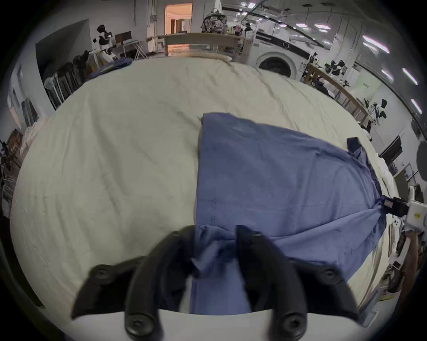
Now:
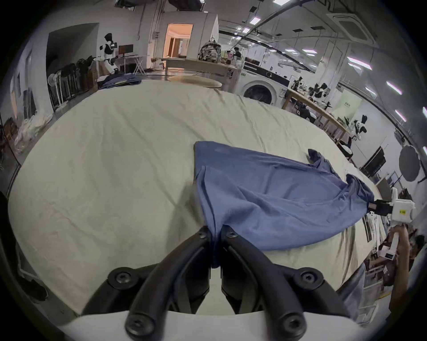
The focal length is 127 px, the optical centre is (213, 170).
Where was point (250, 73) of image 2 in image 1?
[264, 43]
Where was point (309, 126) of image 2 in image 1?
[338, 108]
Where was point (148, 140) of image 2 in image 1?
[116, 147]
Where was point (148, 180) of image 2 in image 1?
[111, 229]
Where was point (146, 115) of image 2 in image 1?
[122, 103]
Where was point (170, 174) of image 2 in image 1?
[143, 218]
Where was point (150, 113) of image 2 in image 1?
[129, 98]
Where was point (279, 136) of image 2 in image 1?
[316, 122]
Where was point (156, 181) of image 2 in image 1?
[122, 232]
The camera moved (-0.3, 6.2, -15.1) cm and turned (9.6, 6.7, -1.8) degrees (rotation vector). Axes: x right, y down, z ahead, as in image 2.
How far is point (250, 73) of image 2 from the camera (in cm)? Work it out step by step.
Same point in image 1: (264, 43)
Lens distortion: too large to triangulate
Depth by eye ~ 104.7 cm
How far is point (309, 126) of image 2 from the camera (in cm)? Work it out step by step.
Same point in image 1: (338, 108)
Lens distortion: too large to triangulate
Depth by eye ~ 79.8 cm
